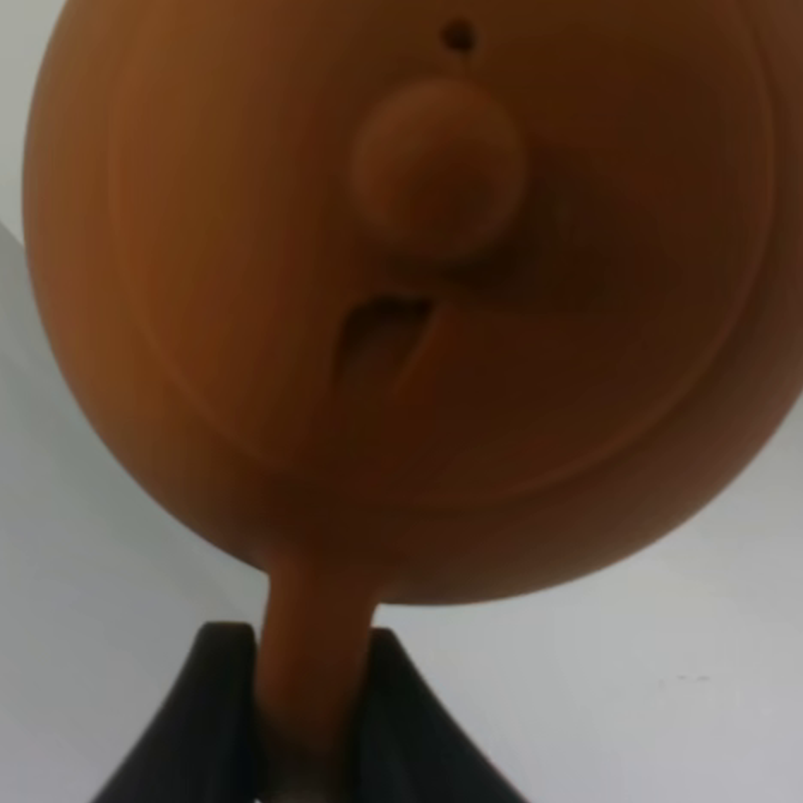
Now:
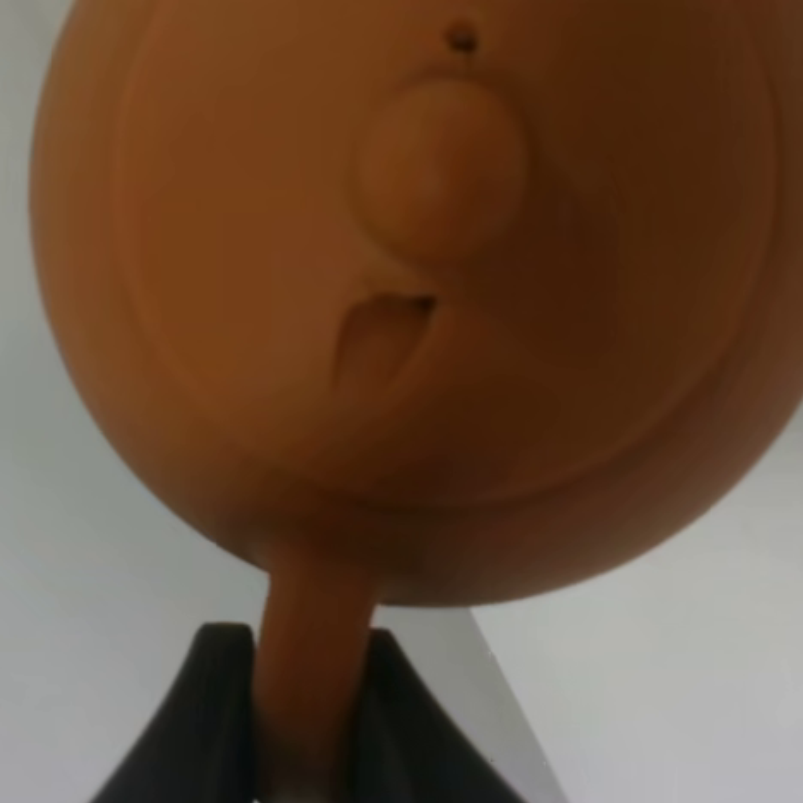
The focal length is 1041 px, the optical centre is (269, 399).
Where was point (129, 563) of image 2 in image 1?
[112, 642]
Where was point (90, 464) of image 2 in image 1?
[58, 563]
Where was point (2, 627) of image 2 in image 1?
[12, 726]
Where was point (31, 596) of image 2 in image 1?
[32, 692]
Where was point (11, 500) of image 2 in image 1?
out of view
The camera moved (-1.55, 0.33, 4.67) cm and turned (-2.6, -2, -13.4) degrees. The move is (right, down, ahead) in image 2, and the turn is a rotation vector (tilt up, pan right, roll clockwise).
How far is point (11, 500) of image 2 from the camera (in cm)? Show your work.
In image 1: out of view, so can't triangulate
Estimated depth ≈ 34.9 cm
